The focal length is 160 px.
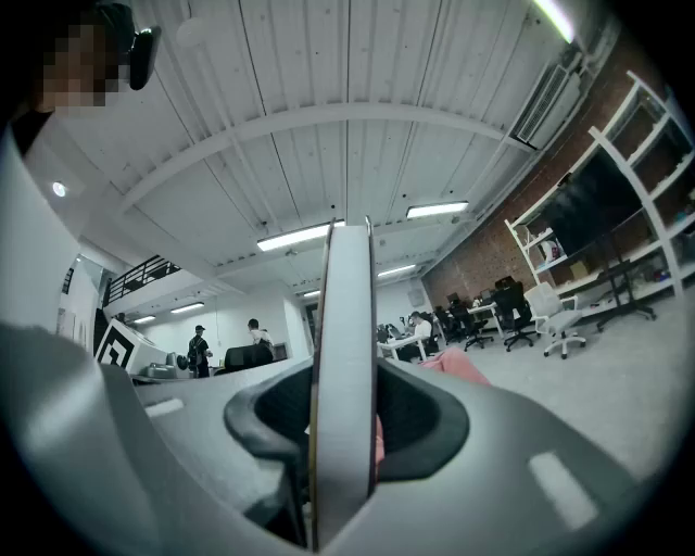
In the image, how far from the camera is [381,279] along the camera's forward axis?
5.072 metres

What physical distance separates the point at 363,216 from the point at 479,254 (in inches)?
126.83

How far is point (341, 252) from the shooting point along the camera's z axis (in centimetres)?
10.7

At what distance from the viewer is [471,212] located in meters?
3.309

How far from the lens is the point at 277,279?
4034mm

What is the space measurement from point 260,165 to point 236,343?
3797mm

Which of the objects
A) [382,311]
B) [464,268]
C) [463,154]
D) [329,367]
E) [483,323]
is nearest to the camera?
[329,367]

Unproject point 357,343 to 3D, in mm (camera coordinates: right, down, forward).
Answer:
(5, 37, 87)

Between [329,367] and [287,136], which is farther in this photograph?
[287,136]

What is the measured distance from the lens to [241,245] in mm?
2481

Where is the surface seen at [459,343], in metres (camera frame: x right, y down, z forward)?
(2.896, 1.732, 3.594)

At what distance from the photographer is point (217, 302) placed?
3.640 metres

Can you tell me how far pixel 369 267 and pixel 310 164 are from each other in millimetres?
2049

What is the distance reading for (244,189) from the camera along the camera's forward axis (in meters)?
1.632

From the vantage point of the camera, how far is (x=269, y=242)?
2.018 metres

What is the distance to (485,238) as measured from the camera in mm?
3196

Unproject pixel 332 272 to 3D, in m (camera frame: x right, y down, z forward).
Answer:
(-0.010, -0.003, 0.103)

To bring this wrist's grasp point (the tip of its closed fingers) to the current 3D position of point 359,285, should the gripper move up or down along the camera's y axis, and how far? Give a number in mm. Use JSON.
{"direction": "up", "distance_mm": 48}

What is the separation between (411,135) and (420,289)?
15.906ft

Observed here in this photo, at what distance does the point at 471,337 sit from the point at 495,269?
1.719 meters

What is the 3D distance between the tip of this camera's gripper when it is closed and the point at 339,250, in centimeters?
7.1

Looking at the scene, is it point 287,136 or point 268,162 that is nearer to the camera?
point 287,136

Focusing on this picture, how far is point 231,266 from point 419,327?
151.88 inches

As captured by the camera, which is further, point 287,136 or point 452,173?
point 452,173

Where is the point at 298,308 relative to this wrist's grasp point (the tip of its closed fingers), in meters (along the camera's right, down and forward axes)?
(-1.496, 0.900, 4.607)

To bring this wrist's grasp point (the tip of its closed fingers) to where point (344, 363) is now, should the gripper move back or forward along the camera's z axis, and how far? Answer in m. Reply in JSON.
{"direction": "back", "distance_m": 0.024}

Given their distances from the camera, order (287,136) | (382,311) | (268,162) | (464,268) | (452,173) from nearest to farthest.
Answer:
1. (287,136)
2. (268,162)
3. (452,173)
4. (464,268)
5. (382,311)
